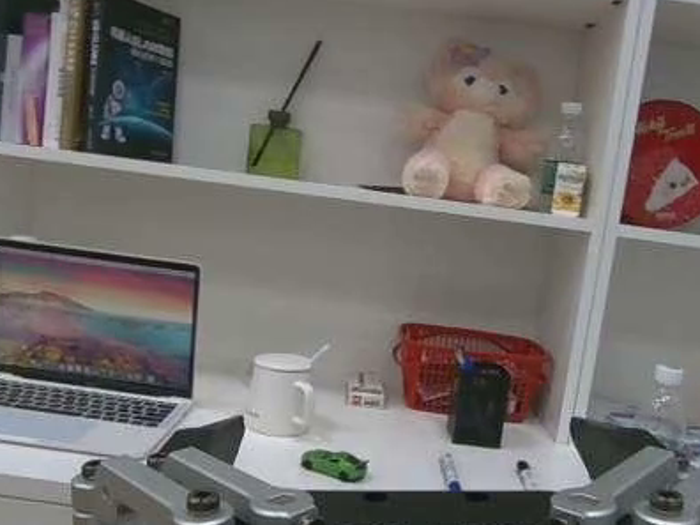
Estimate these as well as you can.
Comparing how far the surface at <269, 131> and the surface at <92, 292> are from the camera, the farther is the surface at <269, 131>.
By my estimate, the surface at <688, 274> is 1207 mm from the camera.
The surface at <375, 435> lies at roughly 961 mm from the camera.
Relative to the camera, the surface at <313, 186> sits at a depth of 928 mm.
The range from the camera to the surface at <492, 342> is 1210 mm.
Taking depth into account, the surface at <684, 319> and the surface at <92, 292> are 988 mm apart.
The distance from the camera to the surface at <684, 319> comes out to 1216 mm.
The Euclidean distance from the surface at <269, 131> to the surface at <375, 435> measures 540 mm.
